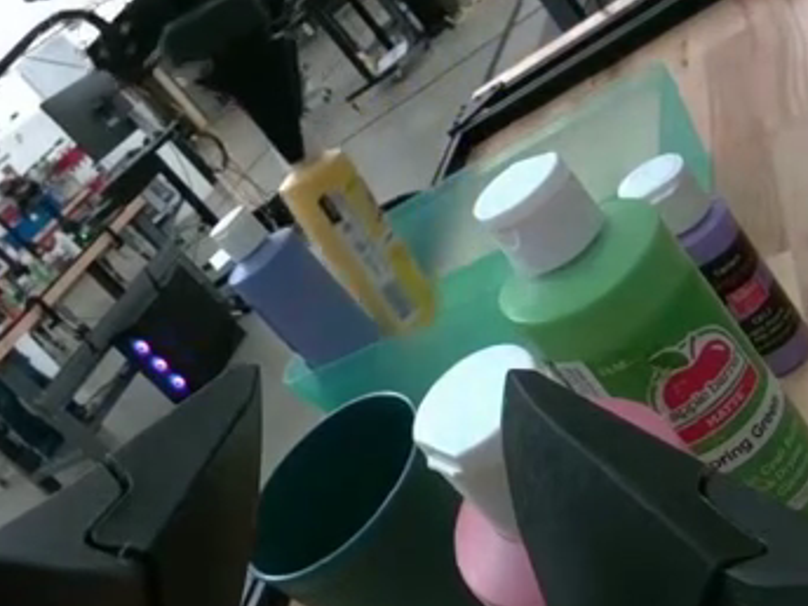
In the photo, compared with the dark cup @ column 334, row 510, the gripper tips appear higher.
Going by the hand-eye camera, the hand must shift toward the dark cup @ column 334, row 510 down.
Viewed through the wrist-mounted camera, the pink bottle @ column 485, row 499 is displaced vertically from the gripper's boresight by 22 mm down.
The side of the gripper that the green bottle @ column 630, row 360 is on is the right.
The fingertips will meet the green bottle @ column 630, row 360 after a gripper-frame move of 66 mm right, 29 mm down and 78 mm forward.
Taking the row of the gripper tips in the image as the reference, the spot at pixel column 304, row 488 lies below it.
